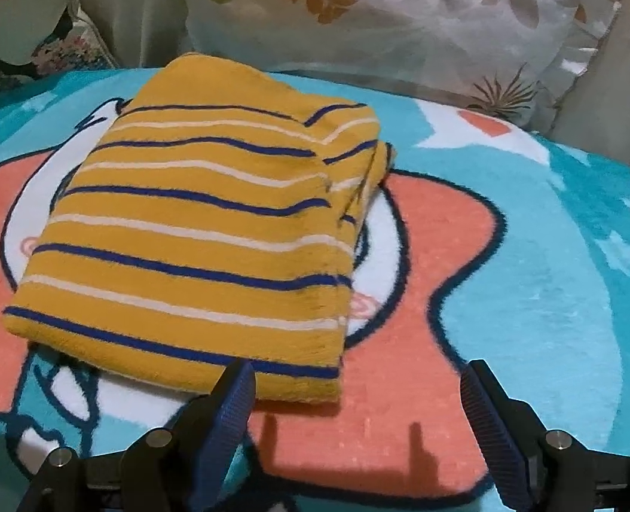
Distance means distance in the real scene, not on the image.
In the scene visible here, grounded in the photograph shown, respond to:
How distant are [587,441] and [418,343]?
0.448 feet

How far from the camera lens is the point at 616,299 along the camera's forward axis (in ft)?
0.754

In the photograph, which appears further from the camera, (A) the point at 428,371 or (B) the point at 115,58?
(B) the point at 115,58

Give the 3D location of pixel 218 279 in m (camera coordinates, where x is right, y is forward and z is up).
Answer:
(-0.047, 0.173, -0.011)

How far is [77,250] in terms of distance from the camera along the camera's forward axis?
170 mm

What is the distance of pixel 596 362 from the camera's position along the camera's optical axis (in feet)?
0.646

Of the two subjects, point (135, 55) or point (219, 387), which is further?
point (135, 55)

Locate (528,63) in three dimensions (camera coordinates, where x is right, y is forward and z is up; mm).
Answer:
(213, 294, 203)

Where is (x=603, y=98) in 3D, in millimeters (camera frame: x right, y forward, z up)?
(326, 297, 188)

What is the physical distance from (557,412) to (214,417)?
0.683 feet

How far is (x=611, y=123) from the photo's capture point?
1.051 ft

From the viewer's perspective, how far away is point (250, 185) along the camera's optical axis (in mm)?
199

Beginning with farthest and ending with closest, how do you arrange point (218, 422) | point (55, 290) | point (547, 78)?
point (547, 78), point (55, 290), point (218, 422)

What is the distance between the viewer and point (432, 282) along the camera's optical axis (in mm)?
233

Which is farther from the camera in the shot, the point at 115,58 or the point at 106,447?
the point at 115,58

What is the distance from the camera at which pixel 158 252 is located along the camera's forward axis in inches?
6.90

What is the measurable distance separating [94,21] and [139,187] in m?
0.393

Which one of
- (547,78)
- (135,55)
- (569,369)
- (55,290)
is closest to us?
(55,290)

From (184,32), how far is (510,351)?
50.1 centimetres

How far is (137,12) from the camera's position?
35.9 centimetres

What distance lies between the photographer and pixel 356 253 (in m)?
0.243

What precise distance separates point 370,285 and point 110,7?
0.489 metres

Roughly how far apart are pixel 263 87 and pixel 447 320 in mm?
235
